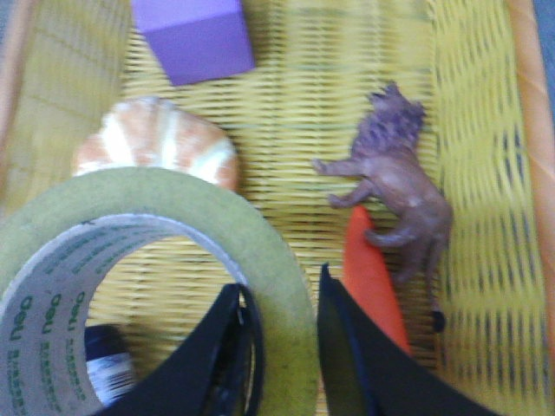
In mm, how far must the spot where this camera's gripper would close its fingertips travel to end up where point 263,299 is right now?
8

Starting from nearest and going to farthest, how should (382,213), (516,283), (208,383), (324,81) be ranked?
(208,383) → (516,283) → (382,213) → (324,81)

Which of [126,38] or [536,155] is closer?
[536,155]

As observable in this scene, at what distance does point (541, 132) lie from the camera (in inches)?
8.13

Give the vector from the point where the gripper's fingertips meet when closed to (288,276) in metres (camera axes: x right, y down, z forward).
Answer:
(0.001, -0.011, 0.000)

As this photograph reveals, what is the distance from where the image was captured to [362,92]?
0.294 m

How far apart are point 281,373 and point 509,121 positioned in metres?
0.182

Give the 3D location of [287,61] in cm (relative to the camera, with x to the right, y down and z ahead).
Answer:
(0.9, -9.7, 30.7)

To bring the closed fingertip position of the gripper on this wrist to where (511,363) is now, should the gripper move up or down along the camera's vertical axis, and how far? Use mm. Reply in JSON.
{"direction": "down", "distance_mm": 44}

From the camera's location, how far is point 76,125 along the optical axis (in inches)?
10.96

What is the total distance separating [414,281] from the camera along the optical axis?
0.252 meters

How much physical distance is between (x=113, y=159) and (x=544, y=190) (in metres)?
0.222

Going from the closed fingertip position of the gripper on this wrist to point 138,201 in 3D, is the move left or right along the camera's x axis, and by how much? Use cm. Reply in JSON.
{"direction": "left", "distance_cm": 4.3}

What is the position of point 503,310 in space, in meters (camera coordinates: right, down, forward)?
(0.110, 0.054, 0.208)

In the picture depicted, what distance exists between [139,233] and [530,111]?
0.628 ft

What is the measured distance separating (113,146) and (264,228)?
6.24 inches

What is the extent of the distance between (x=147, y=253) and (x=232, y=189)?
0.232ft

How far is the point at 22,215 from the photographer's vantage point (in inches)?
4.95

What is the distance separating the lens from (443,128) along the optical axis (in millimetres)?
270

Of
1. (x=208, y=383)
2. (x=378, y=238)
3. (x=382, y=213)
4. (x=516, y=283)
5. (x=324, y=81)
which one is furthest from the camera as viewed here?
(x=324, y=81)

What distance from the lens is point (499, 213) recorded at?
21.8 centimetres

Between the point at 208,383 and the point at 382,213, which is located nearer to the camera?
the point at 208,383

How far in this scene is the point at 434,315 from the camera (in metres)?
0.228

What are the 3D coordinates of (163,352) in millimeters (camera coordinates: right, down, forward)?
(-65, 90, 251)

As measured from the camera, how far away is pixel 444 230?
0.800ft

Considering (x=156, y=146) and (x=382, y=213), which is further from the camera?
(x=382, y=213)

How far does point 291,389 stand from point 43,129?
0.229m
